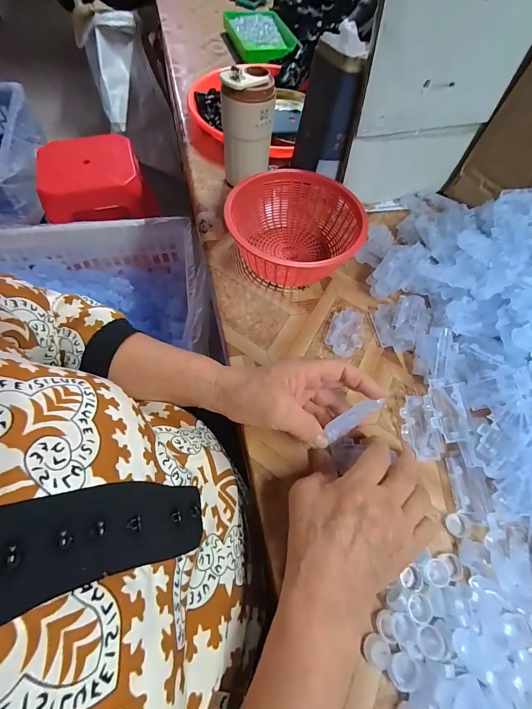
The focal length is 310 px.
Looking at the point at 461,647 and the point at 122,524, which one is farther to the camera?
the point at 461,647

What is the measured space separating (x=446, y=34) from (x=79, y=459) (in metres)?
0.548

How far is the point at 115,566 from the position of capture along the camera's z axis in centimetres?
17.5

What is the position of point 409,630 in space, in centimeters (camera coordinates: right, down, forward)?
(11.9, 22.5, 27.4)

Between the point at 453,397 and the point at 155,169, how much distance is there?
1.776 m

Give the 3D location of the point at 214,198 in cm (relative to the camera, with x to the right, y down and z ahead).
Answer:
(-8.6, -26.7, 51.1)

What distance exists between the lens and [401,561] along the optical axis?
259mm

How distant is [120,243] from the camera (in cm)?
91.4

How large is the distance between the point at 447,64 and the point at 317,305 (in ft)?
1.106

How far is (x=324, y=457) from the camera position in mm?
331

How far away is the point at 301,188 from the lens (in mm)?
445

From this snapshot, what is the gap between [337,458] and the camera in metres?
0.330

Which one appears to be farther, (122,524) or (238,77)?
(238,77)

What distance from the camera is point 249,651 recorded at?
297 millimetres

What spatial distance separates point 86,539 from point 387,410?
308 mm

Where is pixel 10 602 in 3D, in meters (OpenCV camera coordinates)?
(-0.103, 0.099, 0.136)

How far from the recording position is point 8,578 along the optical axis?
0.451 ft

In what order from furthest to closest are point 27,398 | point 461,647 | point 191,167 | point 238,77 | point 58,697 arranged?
point 191,167 → point 238,77 → point 461,647 → point 27,398 → point 58,697

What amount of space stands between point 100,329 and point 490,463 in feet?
1.343

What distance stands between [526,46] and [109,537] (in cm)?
66.1

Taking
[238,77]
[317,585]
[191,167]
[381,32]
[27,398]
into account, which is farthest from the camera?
[191,167]

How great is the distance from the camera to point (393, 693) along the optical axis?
0.867 ft

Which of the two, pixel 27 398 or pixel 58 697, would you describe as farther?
pixel 27 398
